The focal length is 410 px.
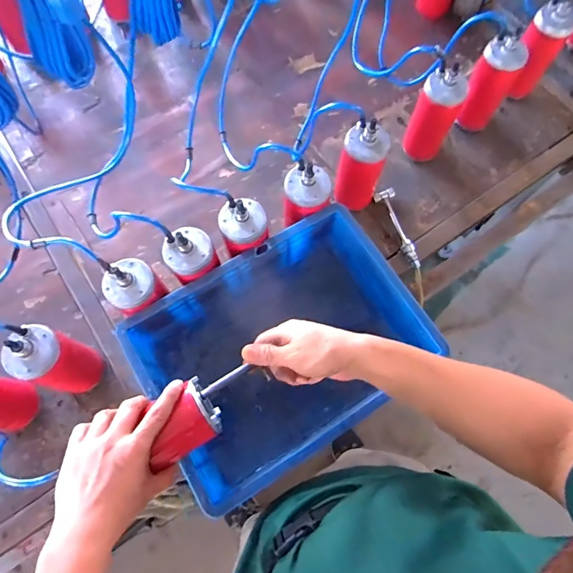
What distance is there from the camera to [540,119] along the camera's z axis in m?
0.88

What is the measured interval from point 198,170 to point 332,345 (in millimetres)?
538

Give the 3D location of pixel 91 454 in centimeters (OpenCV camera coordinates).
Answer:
(-21.1, 18.2, 43.8)

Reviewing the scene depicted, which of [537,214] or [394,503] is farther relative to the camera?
[537,214]

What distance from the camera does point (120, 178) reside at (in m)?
0.81

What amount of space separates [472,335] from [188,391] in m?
1.39

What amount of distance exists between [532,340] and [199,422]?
153.5 cm

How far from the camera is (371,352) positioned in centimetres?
45.3

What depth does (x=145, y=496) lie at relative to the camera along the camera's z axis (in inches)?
17.61

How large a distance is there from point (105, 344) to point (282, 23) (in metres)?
0.82

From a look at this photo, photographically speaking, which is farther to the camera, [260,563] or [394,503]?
[260,563]

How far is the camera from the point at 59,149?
85.0 centimetres

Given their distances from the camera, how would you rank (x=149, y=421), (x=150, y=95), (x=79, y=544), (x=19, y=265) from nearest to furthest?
1. (x=79, y=544)
2. (x=149, y=421)
3. (x=19, y=265)
4. (x=150, y=95)

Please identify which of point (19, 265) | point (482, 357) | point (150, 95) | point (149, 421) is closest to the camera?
point (149, 421)

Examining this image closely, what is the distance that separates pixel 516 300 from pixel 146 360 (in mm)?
1520

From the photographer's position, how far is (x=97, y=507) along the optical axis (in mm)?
400

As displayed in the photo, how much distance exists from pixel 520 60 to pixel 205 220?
0.65 m

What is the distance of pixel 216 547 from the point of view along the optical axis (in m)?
1.32

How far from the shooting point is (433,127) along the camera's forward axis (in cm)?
74.8

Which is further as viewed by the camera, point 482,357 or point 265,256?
point 482,357

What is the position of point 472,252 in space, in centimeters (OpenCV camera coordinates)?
(36.2, -6.7, 79.1)

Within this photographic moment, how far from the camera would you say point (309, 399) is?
2.178ft

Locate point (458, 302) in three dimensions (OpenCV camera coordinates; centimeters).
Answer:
(67.9, 6.3, 160.1)
